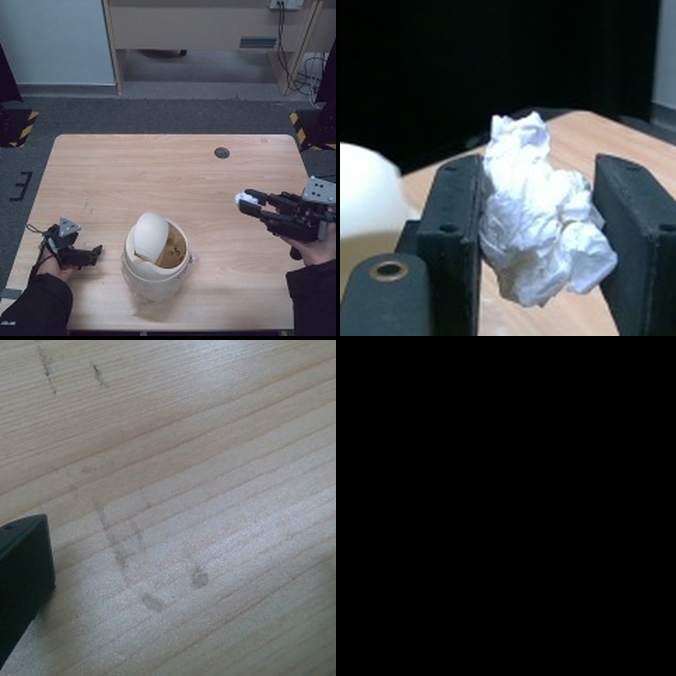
Looking at point column 463, row 112 and the crumpled white paper ball at column 537, row 214, the camera sits closer to the crumpled white paper ball at column 537, row 214.
Of point column 371, row 243 and point column 424, row 132, the camera is farther from point column 424, row 132.
Point column 541, row 177 and point column 594, row 53 differ in depth, and the closer of them is point column 541, row 177.
Going straight from the crumpled white paper ball at column 537, row 214 to point column 594, row 53 covers 1548 mm.
The camera is separated from point column 589, row 169 by 636 mm.
Seen from the camera, point column 528, row 151 lies at a depth of 109 mm.
Going straight from point column 589, row 169 to point column 424, row 132 covers 761 mm.
